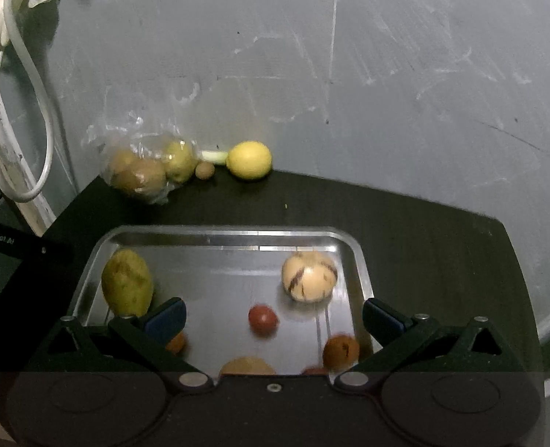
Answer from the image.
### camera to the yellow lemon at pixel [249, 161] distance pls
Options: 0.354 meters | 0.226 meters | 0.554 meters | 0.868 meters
0.354 meters

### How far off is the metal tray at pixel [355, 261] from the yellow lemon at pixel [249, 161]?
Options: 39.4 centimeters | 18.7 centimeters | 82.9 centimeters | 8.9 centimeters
18.7 centimeters

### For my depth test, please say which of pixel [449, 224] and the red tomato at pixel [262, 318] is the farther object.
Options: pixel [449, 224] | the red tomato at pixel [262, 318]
pixel [449, 224]

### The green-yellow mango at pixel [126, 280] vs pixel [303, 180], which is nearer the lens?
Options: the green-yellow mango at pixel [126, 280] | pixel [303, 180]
the green-yellow mango at pixel [126, 280]

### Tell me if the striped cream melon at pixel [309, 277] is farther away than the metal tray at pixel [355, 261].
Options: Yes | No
No

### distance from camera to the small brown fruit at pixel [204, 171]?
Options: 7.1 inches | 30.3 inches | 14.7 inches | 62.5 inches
14.7 inches

